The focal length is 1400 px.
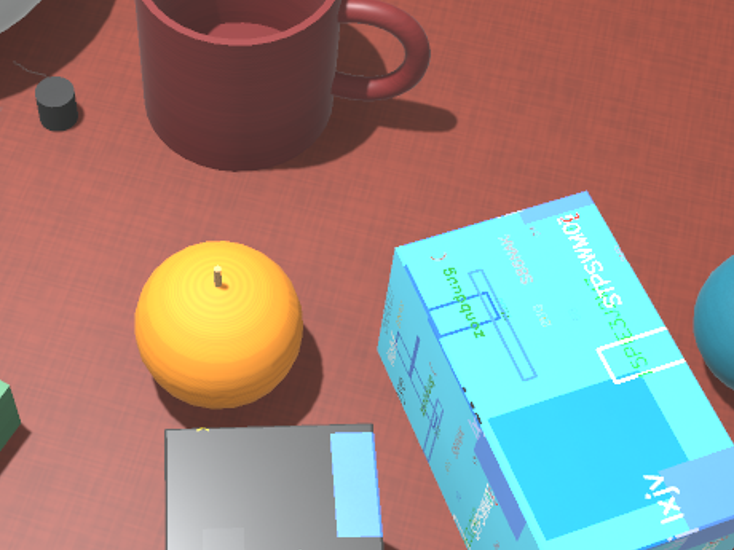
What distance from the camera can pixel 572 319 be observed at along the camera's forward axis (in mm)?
458

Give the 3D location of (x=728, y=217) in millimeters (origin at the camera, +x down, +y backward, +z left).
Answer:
(-23, -574, -144)

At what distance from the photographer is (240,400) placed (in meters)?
0.486

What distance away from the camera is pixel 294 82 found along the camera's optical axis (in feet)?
1.741

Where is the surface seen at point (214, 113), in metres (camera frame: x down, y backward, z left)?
(-0.062, -0.536, 0.059)

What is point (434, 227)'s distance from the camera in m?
0.560

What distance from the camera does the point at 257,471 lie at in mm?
409

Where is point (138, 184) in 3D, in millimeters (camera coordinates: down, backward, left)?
(-37, -560, 93)

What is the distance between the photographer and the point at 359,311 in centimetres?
53.7

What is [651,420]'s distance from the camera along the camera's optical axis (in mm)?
441

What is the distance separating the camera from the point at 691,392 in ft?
1.466

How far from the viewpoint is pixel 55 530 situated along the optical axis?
481mm
